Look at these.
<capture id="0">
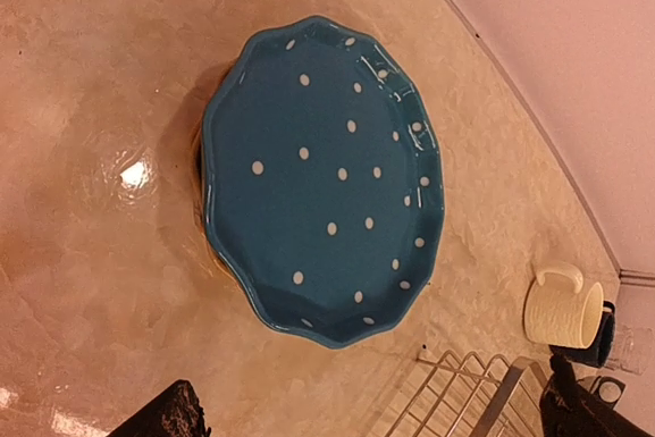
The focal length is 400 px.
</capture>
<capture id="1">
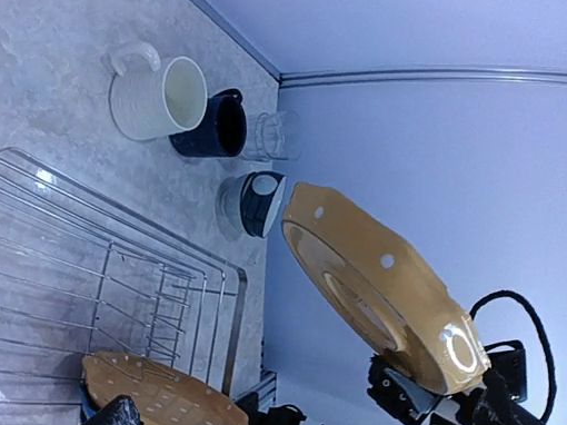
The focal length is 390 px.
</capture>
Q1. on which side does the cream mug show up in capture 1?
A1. left

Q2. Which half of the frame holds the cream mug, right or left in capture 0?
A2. right

